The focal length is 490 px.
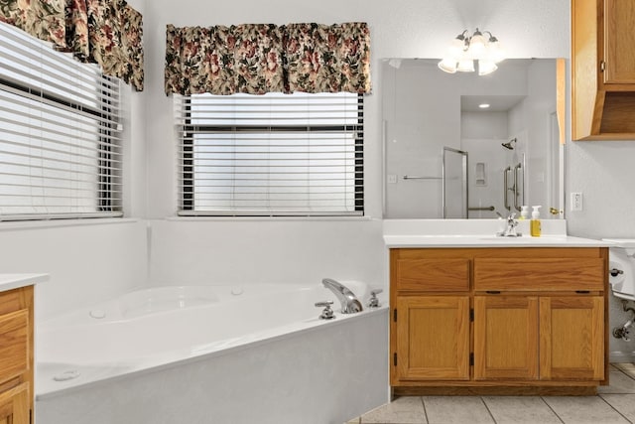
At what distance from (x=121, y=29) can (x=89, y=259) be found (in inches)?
49.3

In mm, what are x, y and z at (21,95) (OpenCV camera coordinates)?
(-1281, -502, 2109)

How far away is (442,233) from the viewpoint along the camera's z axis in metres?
3.00

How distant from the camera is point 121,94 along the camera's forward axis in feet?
9.59

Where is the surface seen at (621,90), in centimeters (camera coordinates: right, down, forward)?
(167, -66, 267)

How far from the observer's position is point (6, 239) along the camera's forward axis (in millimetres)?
1957

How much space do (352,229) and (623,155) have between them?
1.73 metres

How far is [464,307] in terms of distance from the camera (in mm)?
2443

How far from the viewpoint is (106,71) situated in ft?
8.27

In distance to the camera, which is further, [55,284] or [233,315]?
[233,315]

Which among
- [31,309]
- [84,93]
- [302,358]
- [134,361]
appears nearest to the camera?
[31,309]

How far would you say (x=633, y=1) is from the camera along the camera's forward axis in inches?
104

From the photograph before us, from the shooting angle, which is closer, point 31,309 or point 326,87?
point 31,309

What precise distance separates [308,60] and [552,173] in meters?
1.66

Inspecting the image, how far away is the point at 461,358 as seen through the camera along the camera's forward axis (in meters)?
2.44

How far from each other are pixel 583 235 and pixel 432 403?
57.6 inches

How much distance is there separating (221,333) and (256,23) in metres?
1.90

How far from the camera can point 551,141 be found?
3037mm

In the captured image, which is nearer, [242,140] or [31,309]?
[31,309]

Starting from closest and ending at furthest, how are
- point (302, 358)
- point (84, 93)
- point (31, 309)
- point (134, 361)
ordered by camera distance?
point (31, 309)
point (134, 361)
point (302, 358)
point (84, 93)

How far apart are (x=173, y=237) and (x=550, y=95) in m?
2.53

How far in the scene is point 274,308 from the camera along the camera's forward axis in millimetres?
2830

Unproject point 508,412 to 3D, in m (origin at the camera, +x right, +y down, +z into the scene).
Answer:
(0.91, 0.96, 2.33)
